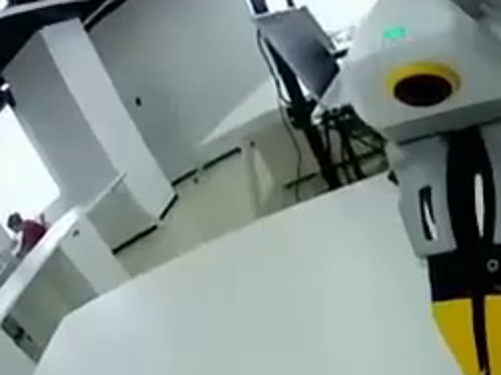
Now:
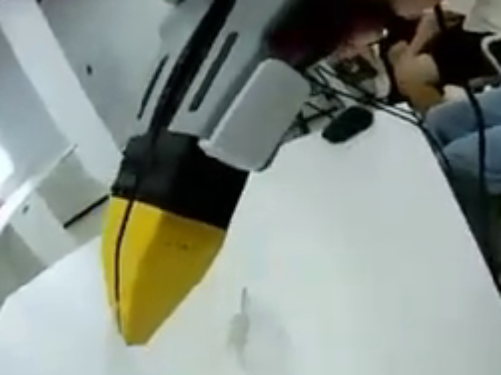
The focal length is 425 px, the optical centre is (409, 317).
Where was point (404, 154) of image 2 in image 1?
hidden
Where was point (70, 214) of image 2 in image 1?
[119, 240]
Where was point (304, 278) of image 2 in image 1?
[376, 312]
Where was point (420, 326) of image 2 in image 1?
hidden
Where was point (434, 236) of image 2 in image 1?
hidden
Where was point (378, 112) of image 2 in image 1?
hidden
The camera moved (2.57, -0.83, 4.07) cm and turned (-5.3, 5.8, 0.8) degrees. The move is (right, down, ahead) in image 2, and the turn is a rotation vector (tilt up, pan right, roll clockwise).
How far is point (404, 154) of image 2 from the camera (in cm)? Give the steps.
In image 1: hidden, so can't triangulate
Estimated depth ≈ 57.1 cm
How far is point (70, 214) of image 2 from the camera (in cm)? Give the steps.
In image 1: (119, 240)
Lens distortion: too large to triangulate
Estimated depth ≈ 298.4 cm
